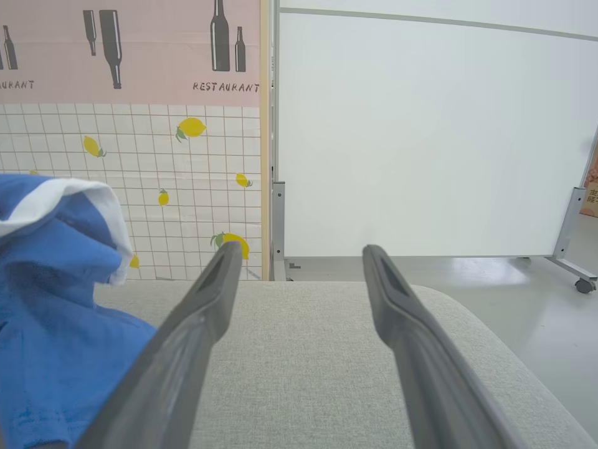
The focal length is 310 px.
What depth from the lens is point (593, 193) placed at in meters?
1.749

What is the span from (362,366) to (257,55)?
2.511 feet

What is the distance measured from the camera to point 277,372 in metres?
0.301

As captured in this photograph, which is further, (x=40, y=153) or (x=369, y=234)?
(x=369, y=234)

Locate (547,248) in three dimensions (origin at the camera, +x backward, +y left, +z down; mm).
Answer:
(-1224, -981, 95)

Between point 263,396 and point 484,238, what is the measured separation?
3.893 ft

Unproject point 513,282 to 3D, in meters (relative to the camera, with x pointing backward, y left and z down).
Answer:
(-1.165, -0.802, 0.218)

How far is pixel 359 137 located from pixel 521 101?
555 mm

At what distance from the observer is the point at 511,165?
1.100m

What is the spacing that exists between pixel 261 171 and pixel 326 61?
406 millimetres

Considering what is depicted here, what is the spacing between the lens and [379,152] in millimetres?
1054

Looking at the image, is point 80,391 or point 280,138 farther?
point 280,138

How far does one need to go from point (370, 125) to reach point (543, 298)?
84.4cm

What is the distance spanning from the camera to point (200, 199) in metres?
0.901

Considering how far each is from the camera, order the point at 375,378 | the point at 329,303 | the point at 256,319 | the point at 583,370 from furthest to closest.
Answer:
the point at 583,370 → the point at 329,303 → the point at 256,319 → the point at 375,378

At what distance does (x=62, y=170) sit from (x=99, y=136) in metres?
0.153

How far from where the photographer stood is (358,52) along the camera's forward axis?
37.23 inches

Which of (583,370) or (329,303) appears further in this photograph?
(583,370)

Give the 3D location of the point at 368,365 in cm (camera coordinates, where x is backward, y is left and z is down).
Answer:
(-31.8, -7.1, 14.3)

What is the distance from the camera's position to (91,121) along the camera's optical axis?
80.8 centimetres

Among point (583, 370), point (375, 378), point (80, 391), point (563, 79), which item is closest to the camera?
point (80, 391)

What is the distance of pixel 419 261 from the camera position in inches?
48.32

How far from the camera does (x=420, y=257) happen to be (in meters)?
1.212
